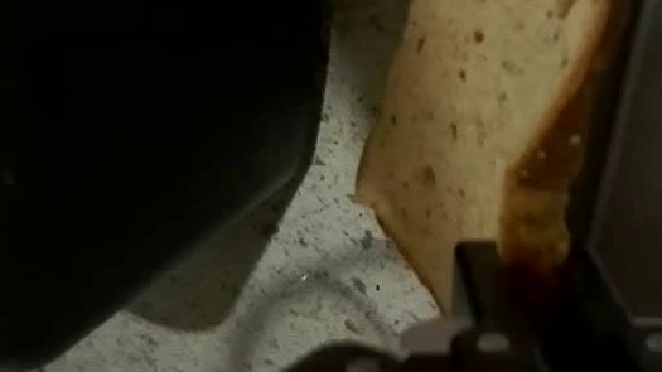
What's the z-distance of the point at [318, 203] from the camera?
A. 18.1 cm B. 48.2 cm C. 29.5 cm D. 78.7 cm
B.

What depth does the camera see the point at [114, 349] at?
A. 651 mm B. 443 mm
A.

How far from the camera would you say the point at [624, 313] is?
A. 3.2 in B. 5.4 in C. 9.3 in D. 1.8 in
B.

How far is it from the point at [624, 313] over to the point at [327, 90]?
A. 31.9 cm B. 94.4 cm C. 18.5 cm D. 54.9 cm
A.

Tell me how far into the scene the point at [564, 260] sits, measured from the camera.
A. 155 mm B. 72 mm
A.

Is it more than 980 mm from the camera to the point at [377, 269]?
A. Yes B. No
B.

